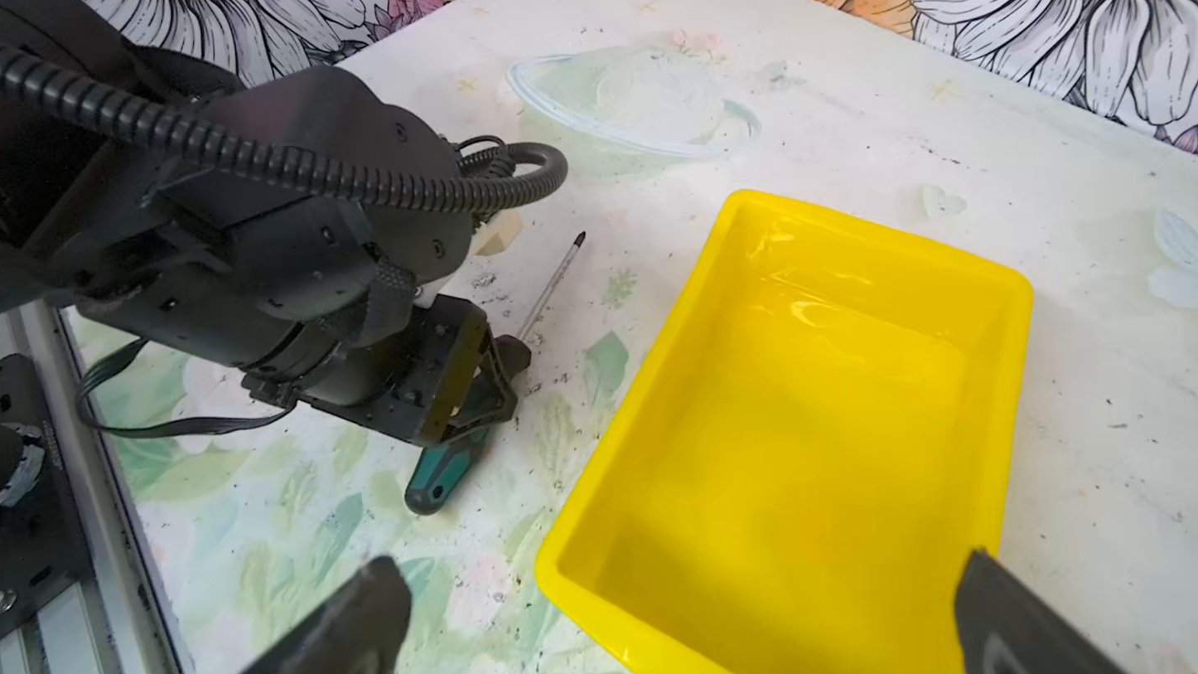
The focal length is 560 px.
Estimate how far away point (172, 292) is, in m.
0.179
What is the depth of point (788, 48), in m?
0.578
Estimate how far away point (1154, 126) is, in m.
0.486
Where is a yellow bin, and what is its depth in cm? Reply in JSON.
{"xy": [784, 502], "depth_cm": 32.1}
